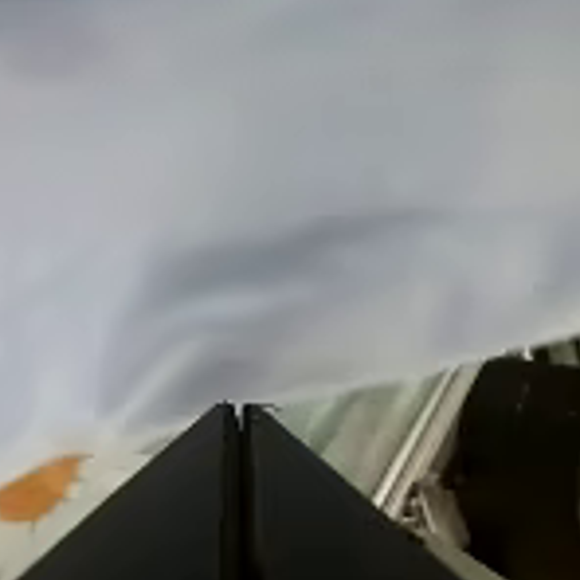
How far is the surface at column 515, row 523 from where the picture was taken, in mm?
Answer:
Close to 519 mm.
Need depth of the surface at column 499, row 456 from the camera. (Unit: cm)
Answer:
Looks like 53.2 cm.
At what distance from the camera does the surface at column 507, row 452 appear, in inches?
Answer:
Around 20.9 in.
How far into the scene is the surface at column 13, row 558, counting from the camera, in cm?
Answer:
The surface at column 13, row 558 sits about 29.5 cm away.
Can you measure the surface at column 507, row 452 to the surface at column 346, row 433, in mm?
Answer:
I'd say 124 mm.
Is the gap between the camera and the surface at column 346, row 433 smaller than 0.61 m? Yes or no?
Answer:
Yes
